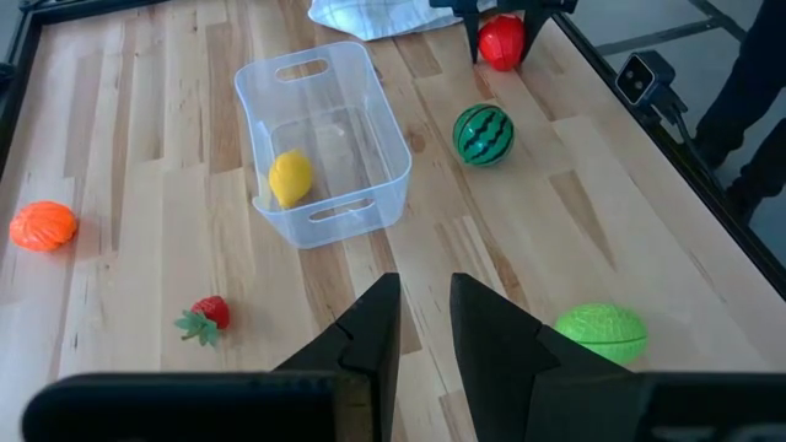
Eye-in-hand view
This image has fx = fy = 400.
How wide is the striped watermelon, so I know how far to open the claw?
(A) 0.060 meters (B) 0.108 meters
Answer: A
Check whether the yellow lemon measures more than 0.1 meters from side to side.
(A) Yes (B) No
Answer: B
How far does the camera sit from the strawberry?
(A) 0.179 meters (B) 0.097 meters (C) 0.331 meters
Answer: C
